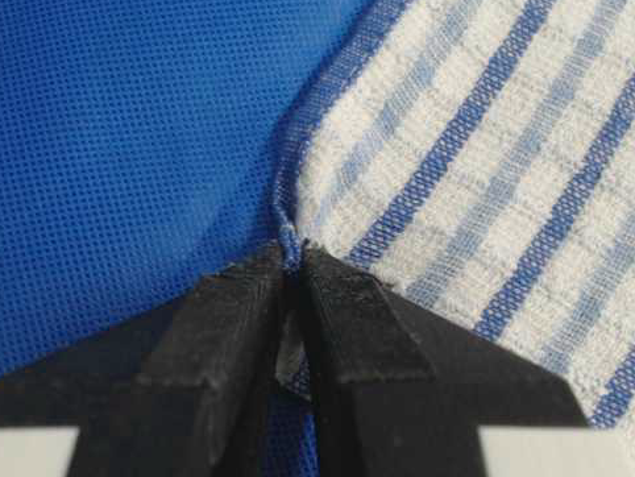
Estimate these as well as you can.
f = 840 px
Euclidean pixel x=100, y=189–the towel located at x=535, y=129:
8.9 centimetres
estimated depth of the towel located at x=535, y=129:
17.5 centimetres
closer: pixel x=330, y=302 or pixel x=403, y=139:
pixel x=330, y=302
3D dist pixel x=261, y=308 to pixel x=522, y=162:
7.5 centimetres
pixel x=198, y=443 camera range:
7.7 centimetres
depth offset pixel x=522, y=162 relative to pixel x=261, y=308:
4.9 centimetres
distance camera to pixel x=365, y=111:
16.8 centimetres
